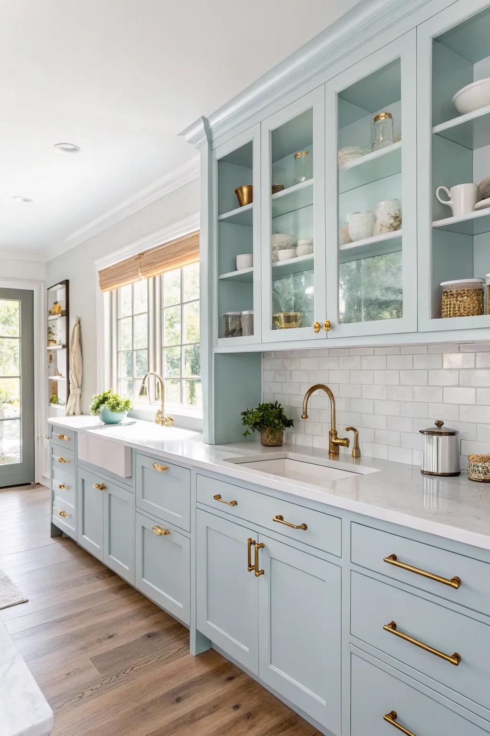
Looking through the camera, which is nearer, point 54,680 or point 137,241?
point 54,680

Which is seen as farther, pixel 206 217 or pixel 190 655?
pixel 206 217

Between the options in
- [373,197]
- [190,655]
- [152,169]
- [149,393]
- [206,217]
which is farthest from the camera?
[149,393]

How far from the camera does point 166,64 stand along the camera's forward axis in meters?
2.14

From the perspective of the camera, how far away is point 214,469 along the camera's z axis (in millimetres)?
2111

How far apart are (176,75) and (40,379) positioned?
13.9ft

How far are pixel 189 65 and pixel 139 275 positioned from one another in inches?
72.5

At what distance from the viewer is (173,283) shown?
3686 mm

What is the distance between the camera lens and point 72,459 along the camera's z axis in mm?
3537

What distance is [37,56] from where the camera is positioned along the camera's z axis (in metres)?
2.08

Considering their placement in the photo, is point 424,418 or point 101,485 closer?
point 424,418

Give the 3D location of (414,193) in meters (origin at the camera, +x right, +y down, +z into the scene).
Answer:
(0.56, -0.58, 1.66)

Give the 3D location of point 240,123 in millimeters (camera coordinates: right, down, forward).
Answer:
(-23, -1208, 2484)

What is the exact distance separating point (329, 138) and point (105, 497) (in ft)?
7.68

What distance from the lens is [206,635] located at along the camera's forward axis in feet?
7.20

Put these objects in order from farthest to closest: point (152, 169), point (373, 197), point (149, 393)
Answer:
point (149, 393), point (152, 169), point (373, 197)

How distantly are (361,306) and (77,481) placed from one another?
96.6 inches

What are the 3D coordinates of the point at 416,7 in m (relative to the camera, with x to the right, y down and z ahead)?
(0.56, -1.19, 1.65)

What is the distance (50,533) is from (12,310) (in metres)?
2.77

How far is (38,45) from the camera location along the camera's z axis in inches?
79.0

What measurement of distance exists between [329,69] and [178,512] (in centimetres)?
202

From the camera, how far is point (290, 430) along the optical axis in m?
2.68

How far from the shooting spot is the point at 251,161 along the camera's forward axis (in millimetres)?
2635
